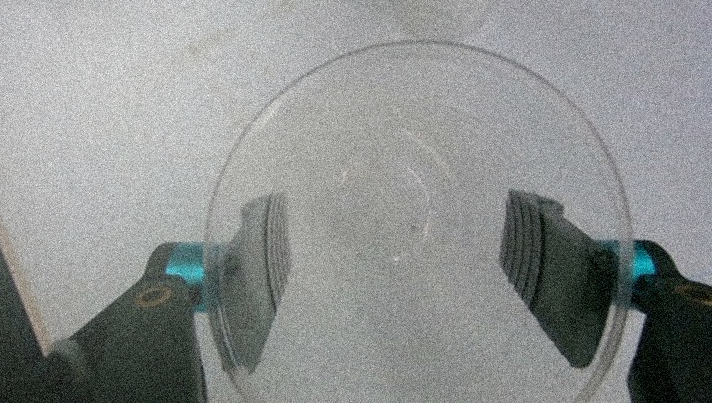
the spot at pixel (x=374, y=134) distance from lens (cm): 15.5
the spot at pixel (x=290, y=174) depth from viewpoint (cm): 14.8
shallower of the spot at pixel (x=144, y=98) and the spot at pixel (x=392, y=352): spot at pixel (x=392, y=352)
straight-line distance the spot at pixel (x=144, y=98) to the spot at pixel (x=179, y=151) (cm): 4.4
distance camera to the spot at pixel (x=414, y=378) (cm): 13.7
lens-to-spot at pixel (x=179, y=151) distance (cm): 22.5
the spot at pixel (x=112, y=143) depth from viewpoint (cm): 22.5
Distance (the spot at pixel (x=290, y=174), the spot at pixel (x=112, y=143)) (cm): 14.7
